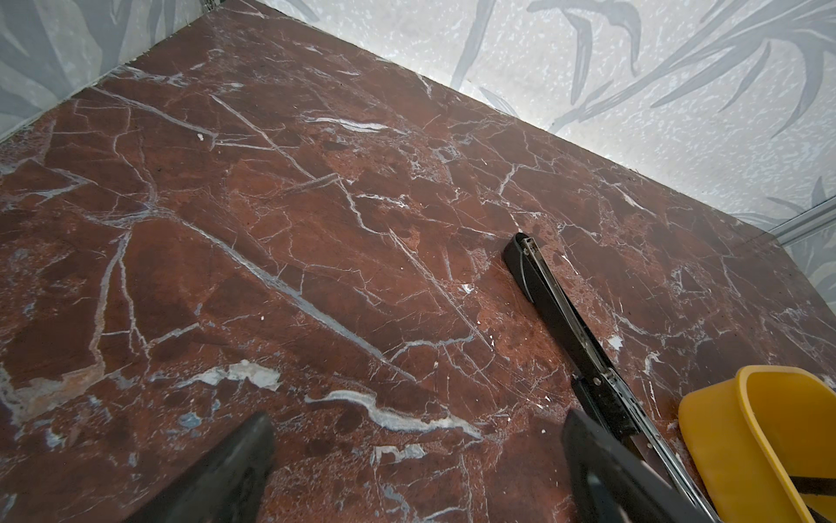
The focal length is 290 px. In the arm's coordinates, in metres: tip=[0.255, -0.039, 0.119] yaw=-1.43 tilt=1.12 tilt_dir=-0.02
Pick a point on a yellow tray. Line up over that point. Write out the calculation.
Yellow tray: at (741, 427)
Where the gripper would land: (352, 459)
Gap right in the image ≈ 0.299 m
Gap up in the image ≈ 0.021 m
Image right, in the arm's axes = (cos(yaw), sin(yaw)) = (cos(-1.43), sin(-1.43)) = (0.140, -0.990)
Image up, in the arm's axes = (-sin(yaw), cos(yaw)) = (0.990, 0.140)
Move = gap right × image right + gap up × image up = 0.299 × (0.140, -0.990) + 0.021 × (0.990, 0.140) = (0.063, -0.293) m
Goal = tip + move = (0.255, -0.039) + (0.063, -0.293) = (0.318, -0.332) m
Distance to move = √(0.063² + (-0.293)²) = 0.300 m
Lined up already (within 0.02 m)? 0.300 ≥ 0.02, so no
